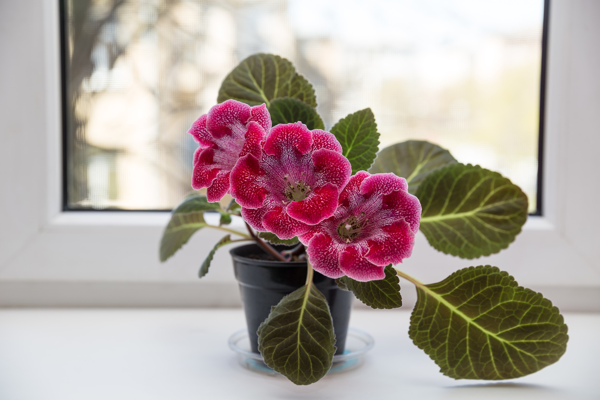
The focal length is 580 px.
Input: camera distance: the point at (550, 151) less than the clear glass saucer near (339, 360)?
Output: No
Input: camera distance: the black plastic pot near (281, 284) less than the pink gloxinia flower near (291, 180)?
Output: No
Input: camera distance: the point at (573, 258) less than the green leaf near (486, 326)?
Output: No
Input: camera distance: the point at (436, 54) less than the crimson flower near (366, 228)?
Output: No
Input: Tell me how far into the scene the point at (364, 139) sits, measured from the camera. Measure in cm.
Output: 45.6 centimetres
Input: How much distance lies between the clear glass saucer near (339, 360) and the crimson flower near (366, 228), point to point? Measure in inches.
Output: 6.2 inches
